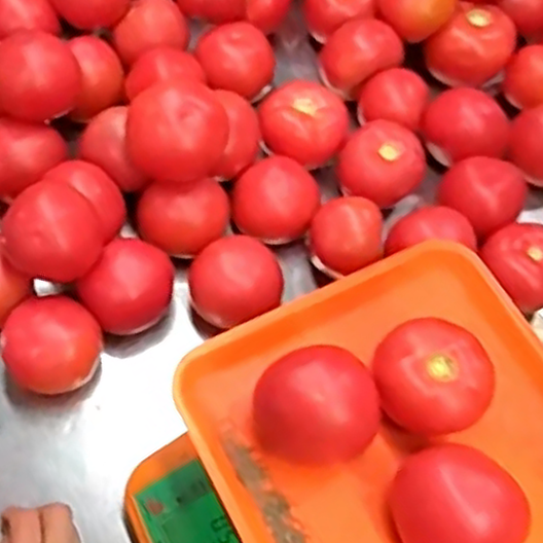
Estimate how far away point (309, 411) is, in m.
0.414
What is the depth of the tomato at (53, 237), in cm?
55.6
